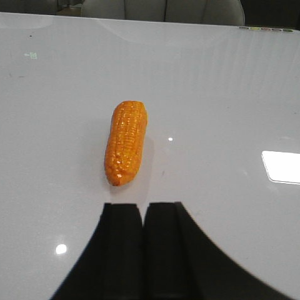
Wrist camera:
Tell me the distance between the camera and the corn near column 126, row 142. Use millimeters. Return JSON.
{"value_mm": 329}
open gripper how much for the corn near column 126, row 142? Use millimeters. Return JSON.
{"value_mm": 40}
